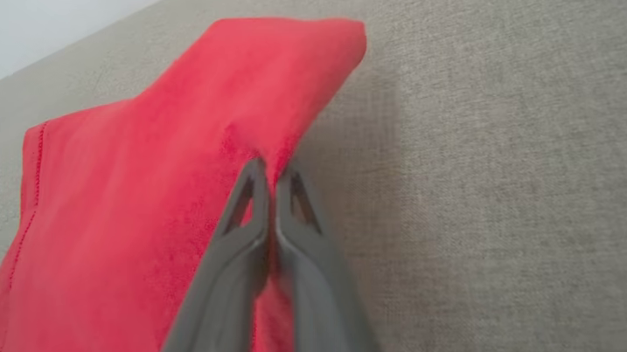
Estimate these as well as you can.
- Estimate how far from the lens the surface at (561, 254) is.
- Approx. 0.130 meters.
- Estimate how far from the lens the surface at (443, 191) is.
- Approx. 0.156 meters.
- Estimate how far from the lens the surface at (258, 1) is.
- Approx. 0.305 meters.
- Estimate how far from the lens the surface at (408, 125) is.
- Approx. 0.178 meters.
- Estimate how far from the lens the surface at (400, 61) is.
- Approx. 0.199 meters.
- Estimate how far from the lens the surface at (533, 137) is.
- Approx. 0.151 meters.
